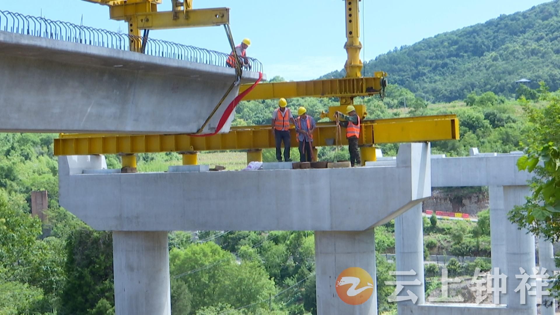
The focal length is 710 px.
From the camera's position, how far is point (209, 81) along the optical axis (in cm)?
1497

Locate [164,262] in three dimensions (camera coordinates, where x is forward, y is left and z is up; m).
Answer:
(17.94, 2.94, -2.67)

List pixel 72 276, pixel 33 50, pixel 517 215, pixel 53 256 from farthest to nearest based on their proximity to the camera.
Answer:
1. pixel 53 256
2. pixel 72 276
3. pixel 517 215
4. pixel 33 50

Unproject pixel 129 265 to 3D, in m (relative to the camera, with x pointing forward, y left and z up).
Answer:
(17.50, 3.74, -2.67)

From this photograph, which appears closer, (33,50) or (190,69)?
(33,50)

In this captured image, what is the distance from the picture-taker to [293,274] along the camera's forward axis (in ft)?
217

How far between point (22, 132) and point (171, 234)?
60747 millimetres

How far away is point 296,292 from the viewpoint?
6162cm

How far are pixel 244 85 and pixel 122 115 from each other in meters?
5.36

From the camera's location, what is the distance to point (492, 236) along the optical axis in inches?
1266

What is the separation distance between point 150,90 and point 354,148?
5.29m

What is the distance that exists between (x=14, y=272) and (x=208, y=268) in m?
14.6

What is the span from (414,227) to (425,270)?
120ft

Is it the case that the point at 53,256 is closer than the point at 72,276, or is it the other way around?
the point at 72,276

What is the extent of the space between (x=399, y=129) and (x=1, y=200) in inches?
1208

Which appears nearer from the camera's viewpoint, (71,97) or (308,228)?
(71,97)

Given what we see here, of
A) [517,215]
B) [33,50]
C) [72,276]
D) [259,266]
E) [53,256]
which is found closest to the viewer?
[33,50]

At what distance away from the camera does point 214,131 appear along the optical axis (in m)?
15.7

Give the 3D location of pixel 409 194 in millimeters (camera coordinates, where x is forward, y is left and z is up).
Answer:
(14727, -2706, -782)

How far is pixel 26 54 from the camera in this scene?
10781 mm

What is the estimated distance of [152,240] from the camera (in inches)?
693

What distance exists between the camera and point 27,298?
130 ft

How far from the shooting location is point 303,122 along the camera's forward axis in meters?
16.5
